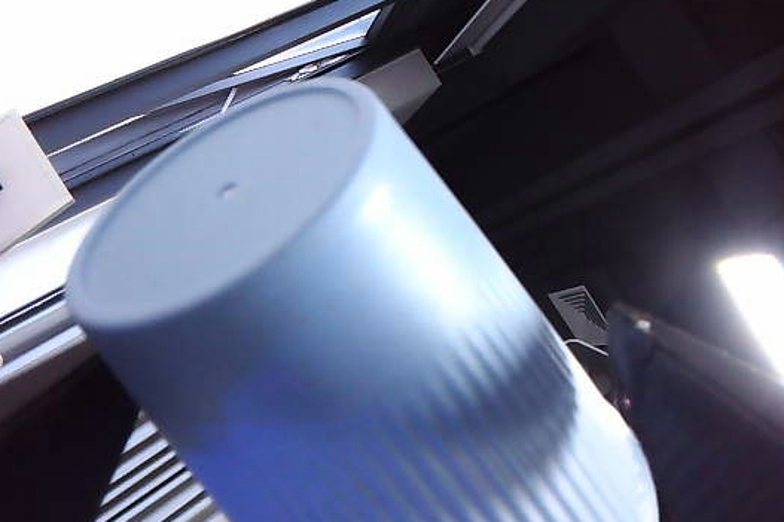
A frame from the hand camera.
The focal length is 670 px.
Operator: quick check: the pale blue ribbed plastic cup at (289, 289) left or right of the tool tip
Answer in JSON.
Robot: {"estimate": "left"}
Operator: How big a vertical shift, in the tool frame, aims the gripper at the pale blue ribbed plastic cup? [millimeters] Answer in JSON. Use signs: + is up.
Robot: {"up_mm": 34}
